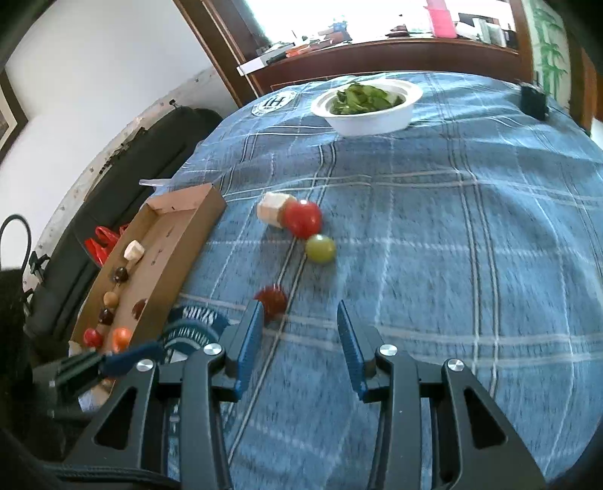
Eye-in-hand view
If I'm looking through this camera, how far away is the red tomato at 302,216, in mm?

approx. 188 millimeters

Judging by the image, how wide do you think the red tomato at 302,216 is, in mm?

approx. 33 millimeters

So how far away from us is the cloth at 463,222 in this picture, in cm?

approx. 15.0 centimeters

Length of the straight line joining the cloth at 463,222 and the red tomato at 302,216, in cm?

approx. 13.4 centimeters

